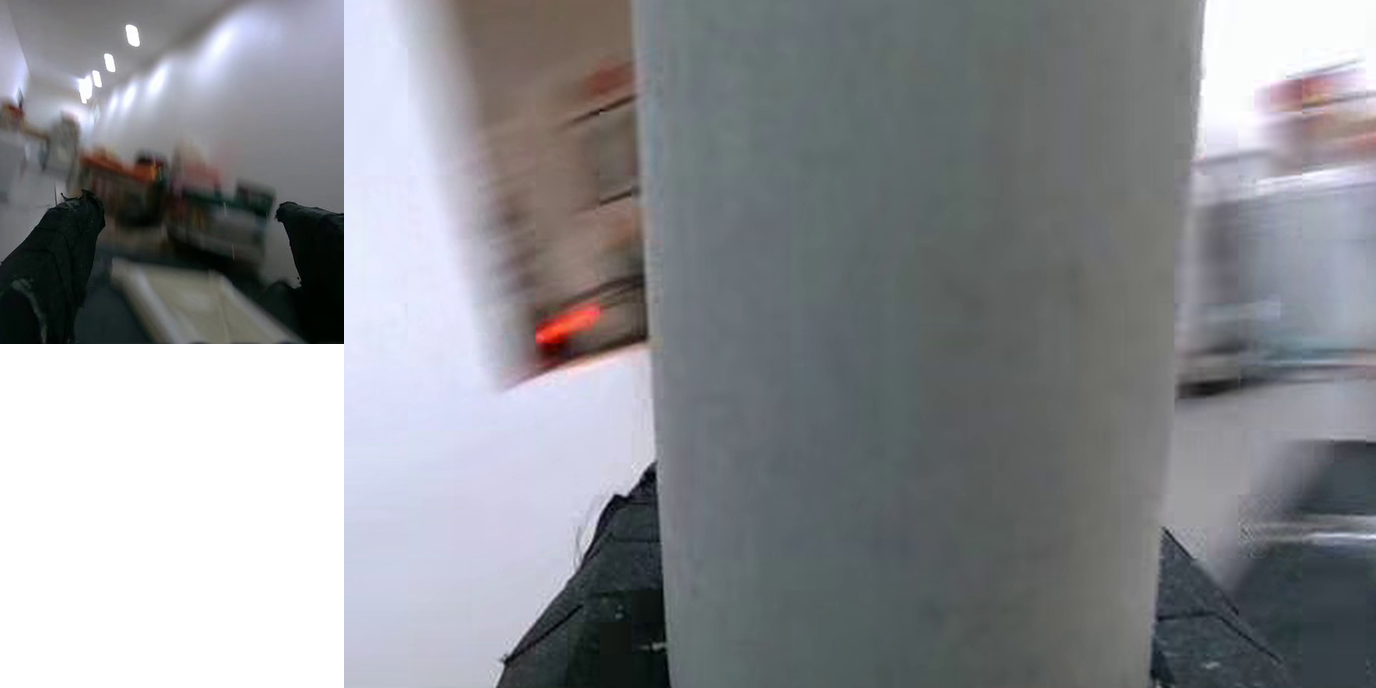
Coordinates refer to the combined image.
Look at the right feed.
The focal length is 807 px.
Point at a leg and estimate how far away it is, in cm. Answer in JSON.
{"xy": [922, 380], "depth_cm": 5.3}
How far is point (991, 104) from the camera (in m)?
0.051
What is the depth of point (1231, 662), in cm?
6.4
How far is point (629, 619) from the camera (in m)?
0.068
